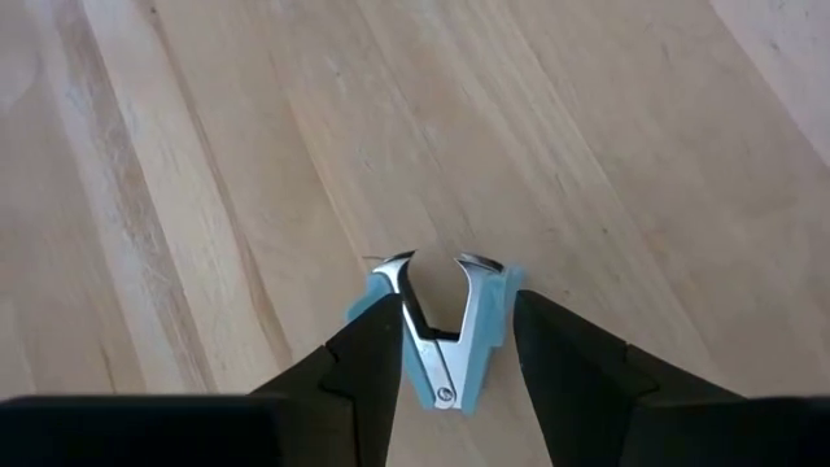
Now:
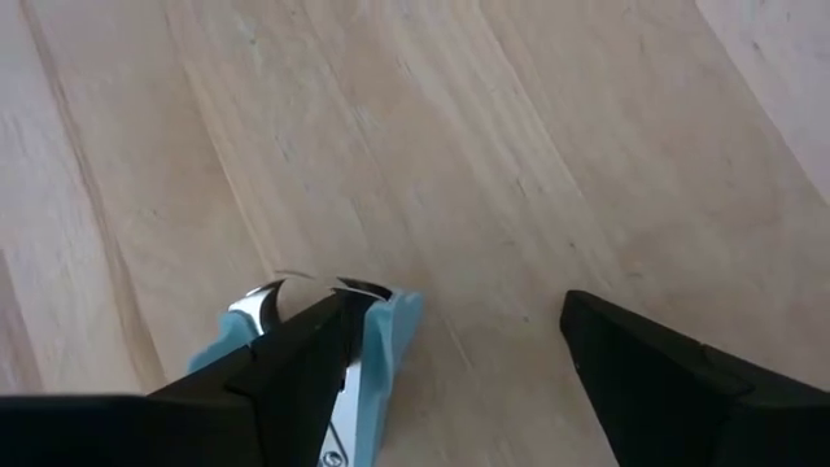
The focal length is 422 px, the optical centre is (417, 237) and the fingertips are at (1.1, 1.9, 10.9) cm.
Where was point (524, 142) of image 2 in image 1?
[561, 143]
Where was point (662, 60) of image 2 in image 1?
[684, 63]
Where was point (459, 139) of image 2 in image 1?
[506, 144]
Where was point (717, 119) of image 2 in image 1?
[737, 114]
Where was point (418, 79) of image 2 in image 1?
[471, 96]
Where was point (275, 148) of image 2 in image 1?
[359, 160]
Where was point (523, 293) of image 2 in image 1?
[564, 271]
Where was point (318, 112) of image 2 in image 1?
[392, 128]
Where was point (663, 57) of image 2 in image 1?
[685, 61]
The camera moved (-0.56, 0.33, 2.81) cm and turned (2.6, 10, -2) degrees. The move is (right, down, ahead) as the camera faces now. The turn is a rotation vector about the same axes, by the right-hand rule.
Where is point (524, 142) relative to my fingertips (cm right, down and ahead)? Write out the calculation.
In image 1: (561, 143)
Lens distortion: small
With the camera's turn undone = (561, 143) rotated by (-2.6, -10, 2) degrees = (484, 170)
Disparity in x = 484 - 524 = -40 px
Pixels from centre = 484 - 417 = 67 px
Depth = (focal length * move right - pixels from centre * move ahead) / disparity = (422 * (-0.56) - 67 * 2.81) / (-40) = (-236.32 - 188.27) / (-40) = -424.59 / (-40) = 10.6 cm
Right of the camera = (x - centre x) * depth / focal length = (524 - 417) * 10.6 / 422 = 2.7 cm
Down from the camera = (y - centre y) * depth / focal length = (142 - 237) * 10.6 / 422 = -2.4 cm
Offset = (right, down, depth) - fingertips = (2.7, -2.4, 10.6) - (1.1, 1.9, 10.9) = (1.6, -4.3, -0.3) cm
Between the fingers? no
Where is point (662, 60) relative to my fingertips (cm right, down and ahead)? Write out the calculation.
In image 1: (684, 63)
Lens distortion: small
With the camera's turn undone = (684, 63) rotated by (-2.6, -10, 2) degrees = (592, 106)
Disparity in x = 592 - 662 = -70 px
Pixels from centre = 592 - 417 = 175 px
Depth = (focal length * move right - pixels from centre * move ahead) / disparity = (422 * (-0.56) - 175 * 2.81) / (-70) = (-236.32 - 491.75) / (-70) = -728.07 / (-70) = 10.4 cm
Right of the camera = (x - centre x) * depth / focal length = (662 - 417) * 10.4 / 422 = 6.0 cm
Down from the camera = (y - centre y) * depth / focal length = (60 - 237) * 10.4 / 422 = -4.4 cm
Offset = (right, down, depth) - fingertips = (6.0, -4.4, 10.4) - (1.1, 1.9, 10.9) = (4.9, -6.3, -0.5) cm
Between the fingers? no
